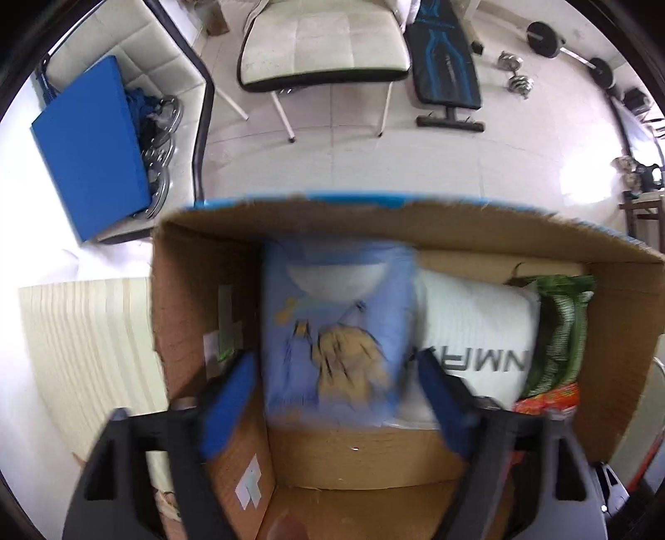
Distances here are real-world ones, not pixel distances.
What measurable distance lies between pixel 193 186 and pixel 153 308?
20.88 inches

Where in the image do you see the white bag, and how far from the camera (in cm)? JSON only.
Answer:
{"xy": [474, 332], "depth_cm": 11.9}

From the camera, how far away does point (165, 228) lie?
7.4cm

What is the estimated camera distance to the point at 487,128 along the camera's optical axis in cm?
79.8

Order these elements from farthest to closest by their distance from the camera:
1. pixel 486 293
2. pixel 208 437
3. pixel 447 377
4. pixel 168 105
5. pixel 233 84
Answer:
1. pixel 233 84
2. pixel 168 105
3. pixel 486 293
4. pixel 447 377
5. pixel 208 437

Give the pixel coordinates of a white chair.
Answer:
(324, 42)

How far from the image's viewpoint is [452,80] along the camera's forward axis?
2.232 feet

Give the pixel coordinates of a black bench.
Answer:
(447, 62)

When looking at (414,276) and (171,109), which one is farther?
(171,109)

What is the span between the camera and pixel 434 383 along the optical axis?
8.9 centimetres

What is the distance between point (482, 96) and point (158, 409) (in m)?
1.43

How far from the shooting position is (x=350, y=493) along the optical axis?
186mm

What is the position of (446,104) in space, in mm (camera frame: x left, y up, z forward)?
(-430, 686, 738)

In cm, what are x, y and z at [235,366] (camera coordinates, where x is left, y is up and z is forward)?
(4.1, -3.4, 9.5)

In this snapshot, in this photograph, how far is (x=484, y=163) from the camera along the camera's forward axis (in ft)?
2.70

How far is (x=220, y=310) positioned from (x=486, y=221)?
4.84 inches

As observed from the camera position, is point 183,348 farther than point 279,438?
No

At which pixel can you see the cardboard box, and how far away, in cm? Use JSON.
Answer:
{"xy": [416, 216], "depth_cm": 7.5}

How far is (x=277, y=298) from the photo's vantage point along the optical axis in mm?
138

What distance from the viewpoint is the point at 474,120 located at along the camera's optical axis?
2.620 ft

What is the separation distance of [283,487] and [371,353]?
19.1cm

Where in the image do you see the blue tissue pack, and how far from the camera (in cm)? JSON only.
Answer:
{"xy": [339, 328], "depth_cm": 13.6}
